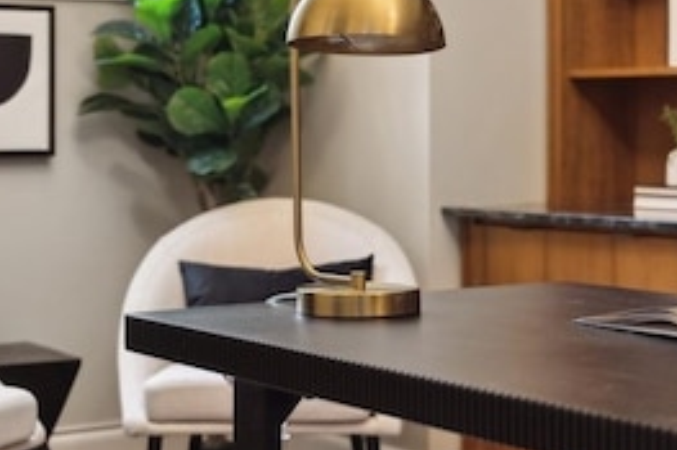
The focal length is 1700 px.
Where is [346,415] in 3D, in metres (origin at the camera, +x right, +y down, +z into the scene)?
(0.02, 0.41, 3.70)

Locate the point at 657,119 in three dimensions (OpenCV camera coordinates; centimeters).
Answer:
(85, -28, 452)

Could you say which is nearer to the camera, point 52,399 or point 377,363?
point 377,363

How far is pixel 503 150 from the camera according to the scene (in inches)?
173

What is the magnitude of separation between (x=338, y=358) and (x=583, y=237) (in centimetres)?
220

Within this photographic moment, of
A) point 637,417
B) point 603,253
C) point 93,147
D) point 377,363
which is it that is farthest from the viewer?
point 93,147

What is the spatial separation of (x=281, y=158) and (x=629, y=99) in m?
0.99

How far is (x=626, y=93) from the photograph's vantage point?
4.59m

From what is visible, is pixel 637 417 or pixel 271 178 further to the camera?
pixel 271 178

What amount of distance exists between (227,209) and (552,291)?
6.56ft

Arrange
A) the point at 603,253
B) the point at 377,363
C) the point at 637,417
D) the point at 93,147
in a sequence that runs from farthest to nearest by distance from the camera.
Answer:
1. the point at 93,147
2. the point at 603,253
3. the point at 377,363
4. the point at 637,417

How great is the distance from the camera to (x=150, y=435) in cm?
375

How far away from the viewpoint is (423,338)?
1.98 meters

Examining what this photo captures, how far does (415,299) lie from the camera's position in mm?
2204

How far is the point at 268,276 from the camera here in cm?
402

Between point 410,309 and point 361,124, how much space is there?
7.76 ft

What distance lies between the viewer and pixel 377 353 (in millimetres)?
1868

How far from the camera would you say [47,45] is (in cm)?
452

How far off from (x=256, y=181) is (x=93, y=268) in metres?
0.50

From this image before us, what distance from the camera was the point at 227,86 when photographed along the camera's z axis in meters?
4.41

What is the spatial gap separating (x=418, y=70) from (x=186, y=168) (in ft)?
2.62

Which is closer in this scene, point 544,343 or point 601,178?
point 544,343

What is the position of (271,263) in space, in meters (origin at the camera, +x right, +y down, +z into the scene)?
(-0.17, 0.10, 4.25)
